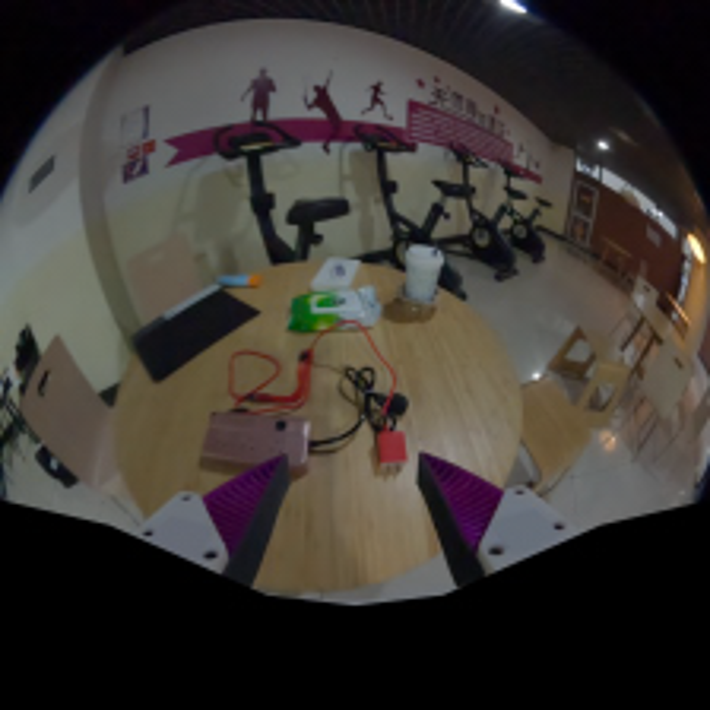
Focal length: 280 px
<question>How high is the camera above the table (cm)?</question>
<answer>36.7 cm</answer>
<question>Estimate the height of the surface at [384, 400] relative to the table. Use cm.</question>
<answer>2.5 cm</answer>
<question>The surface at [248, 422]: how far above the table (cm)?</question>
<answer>3.1 cm</answer>
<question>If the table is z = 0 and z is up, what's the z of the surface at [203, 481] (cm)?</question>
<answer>0.0 cm</answer>
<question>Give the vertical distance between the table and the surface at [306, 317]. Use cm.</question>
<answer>2.8 cm</answer>
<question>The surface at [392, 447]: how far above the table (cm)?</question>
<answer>2.6 cm</answer>
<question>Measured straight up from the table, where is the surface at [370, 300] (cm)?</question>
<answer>4.3 cm</answer>
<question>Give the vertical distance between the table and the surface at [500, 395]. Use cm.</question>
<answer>0.0 cm</answer>
